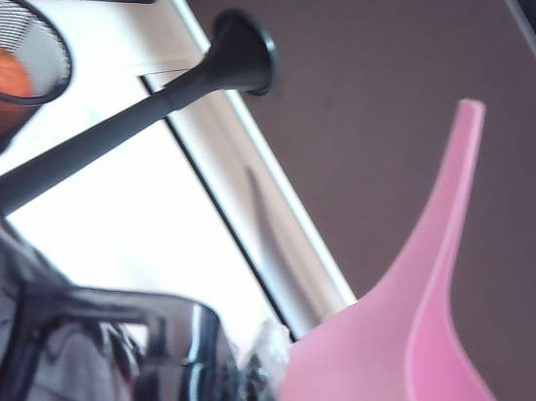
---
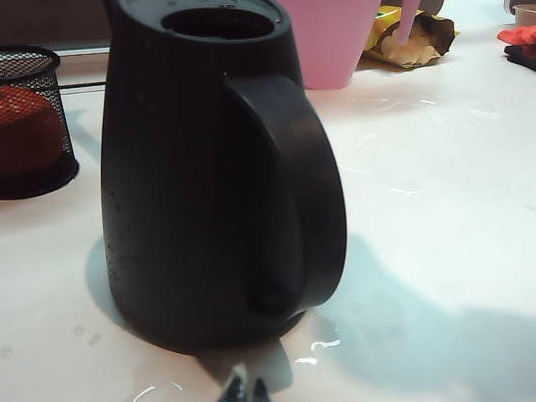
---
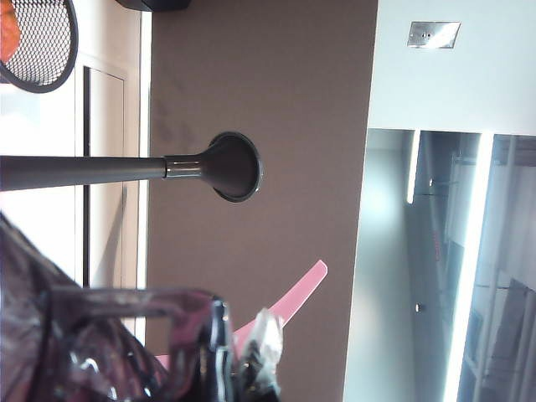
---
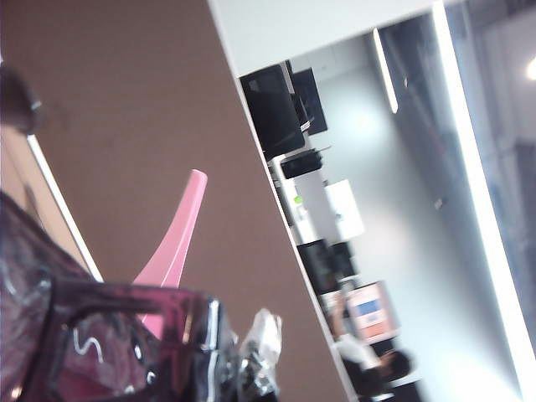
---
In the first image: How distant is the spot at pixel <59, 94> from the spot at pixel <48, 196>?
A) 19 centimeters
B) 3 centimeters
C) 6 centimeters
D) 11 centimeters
D
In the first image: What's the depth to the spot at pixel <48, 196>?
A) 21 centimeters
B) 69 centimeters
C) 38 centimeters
C
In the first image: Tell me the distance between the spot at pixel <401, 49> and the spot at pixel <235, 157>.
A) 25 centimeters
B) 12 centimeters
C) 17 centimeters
A
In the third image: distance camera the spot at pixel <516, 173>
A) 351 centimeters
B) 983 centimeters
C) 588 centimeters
A
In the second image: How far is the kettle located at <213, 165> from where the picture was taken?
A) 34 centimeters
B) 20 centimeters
B
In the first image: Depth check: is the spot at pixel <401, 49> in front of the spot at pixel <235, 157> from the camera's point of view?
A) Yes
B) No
A
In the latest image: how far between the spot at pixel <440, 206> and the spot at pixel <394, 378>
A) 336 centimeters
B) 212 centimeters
B
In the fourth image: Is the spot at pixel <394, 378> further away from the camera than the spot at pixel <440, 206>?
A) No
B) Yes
A
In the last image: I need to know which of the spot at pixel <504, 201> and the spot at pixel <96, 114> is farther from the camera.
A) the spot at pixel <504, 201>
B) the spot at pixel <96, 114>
A
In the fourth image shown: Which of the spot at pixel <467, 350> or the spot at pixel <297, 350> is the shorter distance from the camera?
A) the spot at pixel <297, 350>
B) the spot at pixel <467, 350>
A
